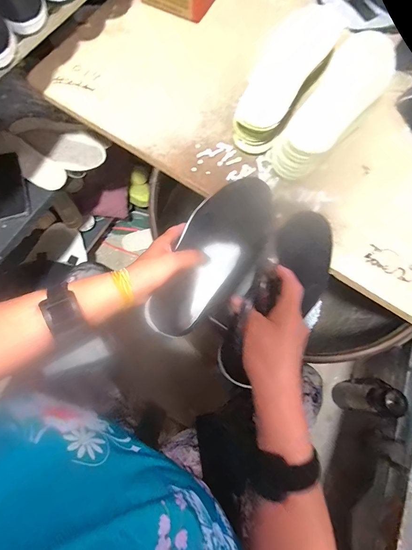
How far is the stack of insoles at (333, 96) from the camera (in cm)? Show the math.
Opposite edges: (383, 33), (288, 181)
Real size: about 27.8 cm
Apparent size = sqrt((383 - 288)^2 + (181 - 33)^2) = 176 px
Focal length: about 300 px
Distance from the camera = focal length * real size / apparent size = 300 * 27.8 / 176 = 47.4 cm
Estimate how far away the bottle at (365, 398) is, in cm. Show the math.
Opposite edges: (332, 390), (408, 404)
Real size: about 21.9 cm
Apparent size = sqrt((408 - 332)^2 + (404 - 390)^2) = 77 px
Distance from the camera = focal length * real size / apparent size = 300 * 21.9 / 77 = 85.3 cm
